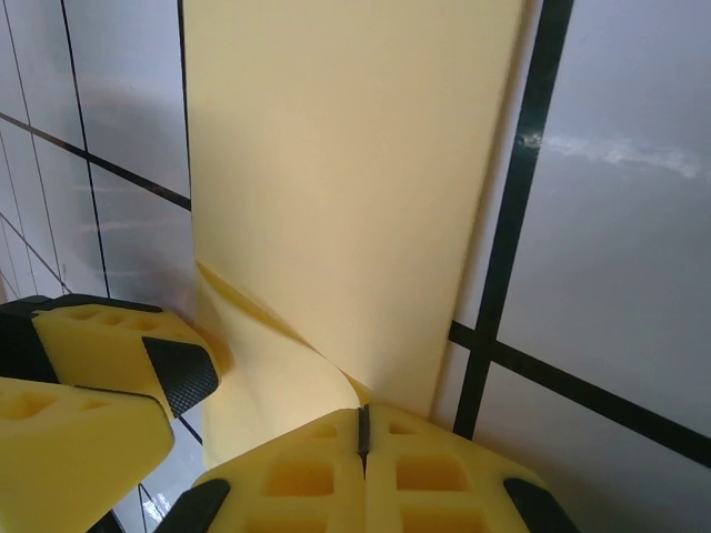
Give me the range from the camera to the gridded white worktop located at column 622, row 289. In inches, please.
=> Approximately 2.2 in
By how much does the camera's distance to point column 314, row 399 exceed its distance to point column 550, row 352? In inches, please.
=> Approximately 1.8 in
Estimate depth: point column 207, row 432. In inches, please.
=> Approximately 6.8 in
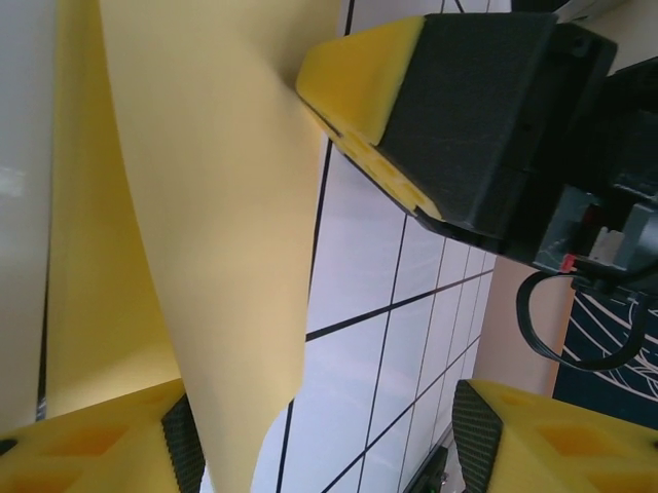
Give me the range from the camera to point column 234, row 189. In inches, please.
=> Approximately 4.7 in
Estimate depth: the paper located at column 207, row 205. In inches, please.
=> Approximately 4.4 in
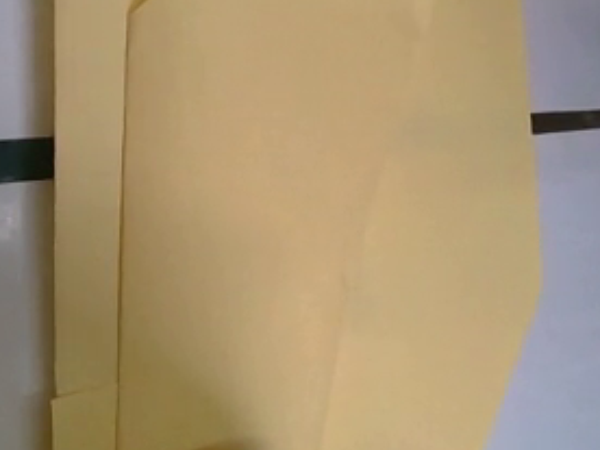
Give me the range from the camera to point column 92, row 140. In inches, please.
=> Approximately 3.4 in
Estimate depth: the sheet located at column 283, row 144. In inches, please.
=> Approximately 4.2 in
